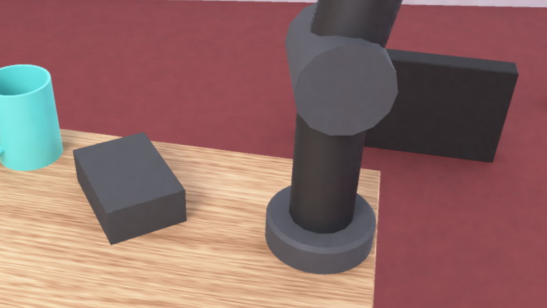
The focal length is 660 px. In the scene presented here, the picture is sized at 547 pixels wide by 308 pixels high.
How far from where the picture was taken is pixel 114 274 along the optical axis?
620 mm

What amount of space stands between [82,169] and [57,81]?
1864mm

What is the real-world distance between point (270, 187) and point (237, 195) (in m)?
0.039

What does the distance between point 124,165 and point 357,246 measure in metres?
0.255

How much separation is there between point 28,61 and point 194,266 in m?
2.150

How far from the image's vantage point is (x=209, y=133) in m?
2.192

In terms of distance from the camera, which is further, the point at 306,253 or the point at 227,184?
the point at 227,184

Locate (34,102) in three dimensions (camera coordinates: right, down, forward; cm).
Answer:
(-25.5, -5.5, 70.2)

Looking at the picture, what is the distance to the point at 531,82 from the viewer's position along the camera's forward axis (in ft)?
8.450

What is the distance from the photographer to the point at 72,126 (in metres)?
2.191

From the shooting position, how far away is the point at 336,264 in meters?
0.622

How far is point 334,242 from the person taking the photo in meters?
0.619

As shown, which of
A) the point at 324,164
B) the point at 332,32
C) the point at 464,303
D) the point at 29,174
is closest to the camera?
the point at 332,32

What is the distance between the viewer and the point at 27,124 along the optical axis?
0.711 m

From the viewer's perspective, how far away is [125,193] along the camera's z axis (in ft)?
2.137

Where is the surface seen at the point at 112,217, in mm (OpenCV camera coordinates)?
(-155, 61, 633)

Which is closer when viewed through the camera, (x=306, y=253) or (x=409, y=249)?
(x=306, y=253)
